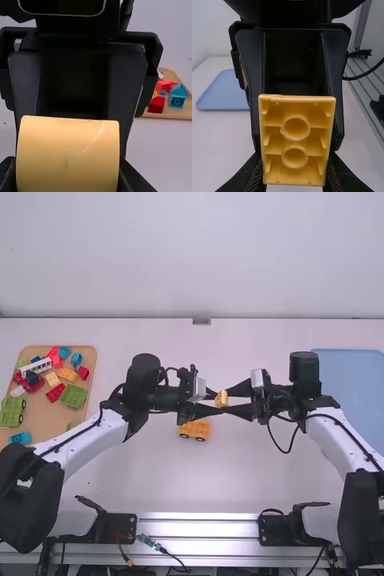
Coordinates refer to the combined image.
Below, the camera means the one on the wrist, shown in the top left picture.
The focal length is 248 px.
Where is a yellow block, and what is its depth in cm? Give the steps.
Position in the image: (68, 153)
Opposite edges: (16, 172), (118, 172)
Span in pixels = 118 - 16 = 102 px
Real span ≈ 3.1 cm
Distance = focal length * real span / span in pixels = 248 * 3.1 / 102 = 7.5 cm
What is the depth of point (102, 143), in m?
0.07
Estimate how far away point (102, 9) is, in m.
0.12
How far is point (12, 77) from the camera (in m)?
0.13
